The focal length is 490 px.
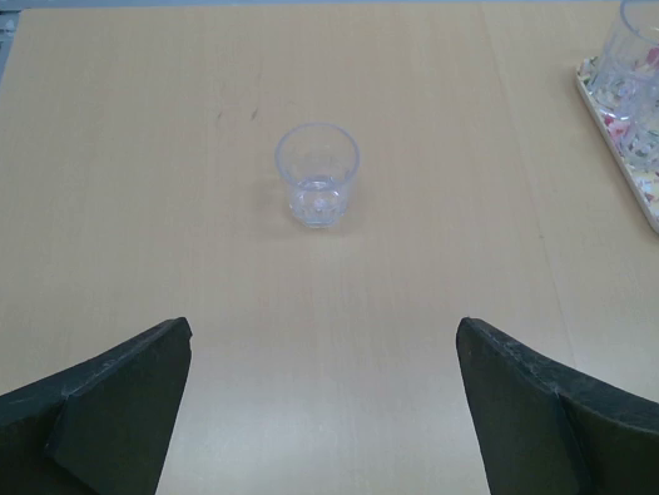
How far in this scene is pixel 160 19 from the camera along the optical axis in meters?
0.544

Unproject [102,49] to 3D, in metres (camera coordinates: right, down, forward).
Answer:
(-0.236, -0.205, 0.522)

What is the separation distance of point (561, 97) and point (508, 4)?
141 mm

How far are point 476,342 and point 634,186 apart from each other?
39.5 centimetres

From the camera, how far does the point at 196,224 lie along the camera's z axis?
427 mm

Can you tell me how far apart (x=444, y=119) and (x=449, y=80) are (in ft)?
0.169

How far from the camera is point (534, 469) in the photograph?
0.295 ft

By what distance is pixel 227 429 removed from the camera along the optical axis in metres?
0.350

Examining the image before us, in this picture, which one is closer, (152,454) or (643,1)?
(152,454)

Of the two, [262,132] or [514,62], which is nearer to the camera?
[262,132]

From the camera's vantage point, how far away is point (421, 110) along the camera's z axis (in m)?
0.488

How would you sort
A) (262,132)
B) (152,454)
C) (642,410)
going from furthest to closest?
(262,132) → (152,454) → (642,410)

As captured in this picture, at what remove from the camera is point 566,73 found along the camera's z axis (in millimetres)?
513

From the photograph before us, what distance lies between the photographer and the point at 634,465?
0.191 ft

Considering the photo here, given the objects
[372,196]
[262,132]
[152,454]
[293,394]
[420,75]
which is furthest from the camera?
[420,75]

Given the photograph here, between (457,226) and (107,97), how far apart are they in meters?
0.361

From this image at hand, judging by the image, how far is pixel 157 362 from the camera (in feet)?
0.409

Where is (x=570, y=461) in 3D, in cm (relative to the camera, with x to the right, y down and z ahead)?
(3.9, 3.4, 7.5)

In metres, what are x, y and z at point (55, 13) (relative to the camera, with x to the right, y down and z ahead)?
(-0.295, -0.252, 0.546)

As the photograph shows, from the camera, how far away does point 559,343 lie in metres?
0.380

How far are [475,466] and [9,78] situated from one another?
1.832 ft

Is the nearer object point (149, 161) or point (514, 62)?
point (149, 161)

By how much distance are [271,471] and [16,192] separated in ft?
1.084
